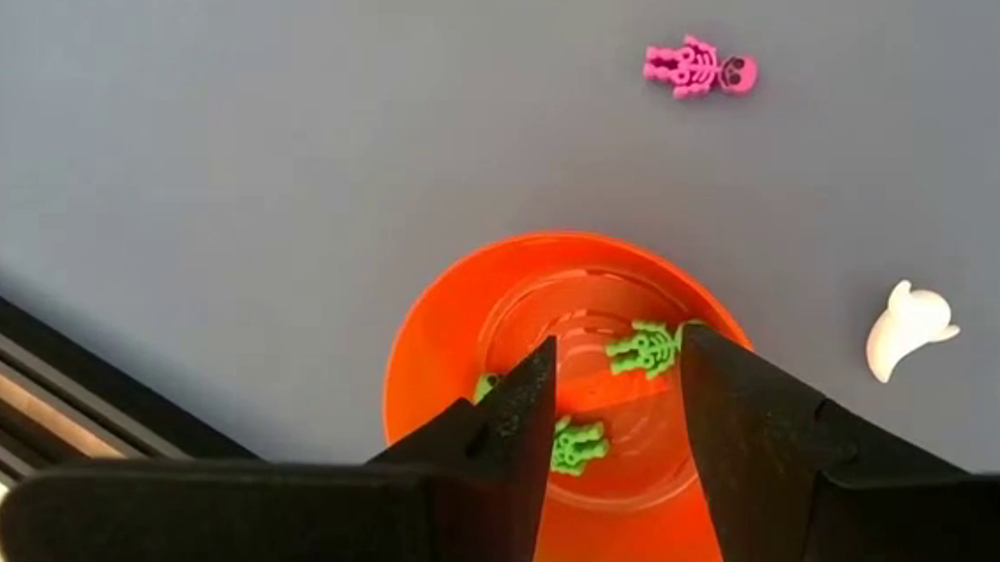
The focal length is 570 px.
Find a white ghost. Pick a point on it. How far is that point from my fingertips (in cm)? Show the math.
Where the fingertips would meet: pixel (604, 354), depth ≈ 11.0 cm
White ghost: pixel (912, 325), depth ≈ 16.9 cm
Ahead = object depth − fingertip depth = 16.9 − 11.0 = 5.9 cm
Right of the fingertips ≈ 9.8 cm
Down from the fingertips ≈ 0.2 cm
Distance = √(ahead² + right² + down²) = √(5.9² + 9.8² + 0.2²) = 11.4 cm
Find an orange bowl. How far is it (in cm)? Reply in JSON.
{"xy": [565, 284], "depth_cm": 19.8}
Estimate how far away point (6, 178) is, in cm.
27.3
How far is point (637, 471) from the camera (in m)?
0.200
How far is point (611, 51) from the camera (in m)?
0.193
